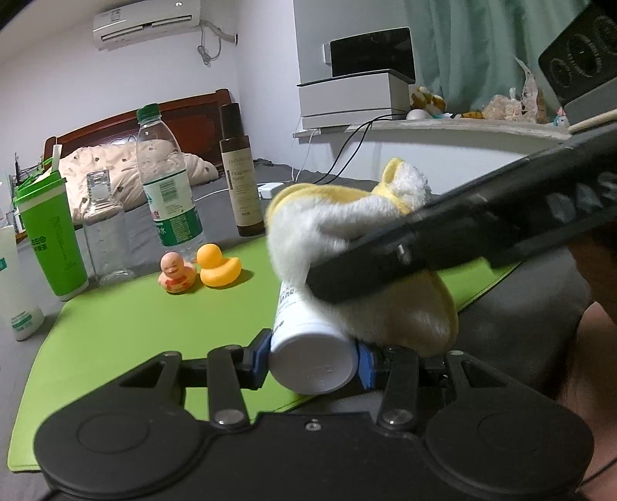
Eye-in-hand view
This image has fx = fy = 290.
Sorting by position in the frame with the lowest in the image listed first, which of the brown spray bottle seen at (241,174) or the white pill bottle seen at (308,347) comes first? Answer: the white pill bottle
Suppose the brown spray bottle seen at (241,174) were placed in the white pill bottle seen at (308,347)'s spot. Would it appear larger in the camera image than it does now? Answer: yes
